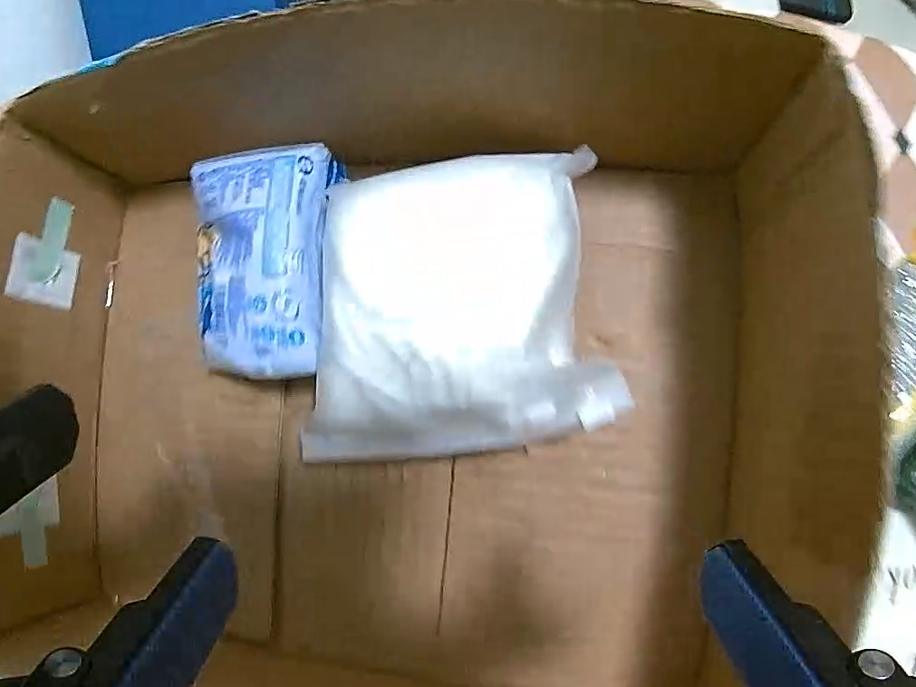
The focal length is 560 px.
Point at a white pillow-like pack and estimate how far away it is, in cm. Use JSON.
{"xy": [454, 303], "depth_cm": 18.2}
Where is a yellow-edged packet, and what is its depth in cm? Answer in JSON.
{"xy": [915, 320], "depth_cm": 18.3}
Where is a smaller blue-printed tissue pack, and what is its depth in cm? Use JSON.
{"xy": [257, 261], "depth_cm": 20.7}
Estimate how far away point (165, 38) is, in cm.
14.9
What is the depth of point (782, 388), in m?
0.174
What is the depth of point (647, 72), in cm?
16.0
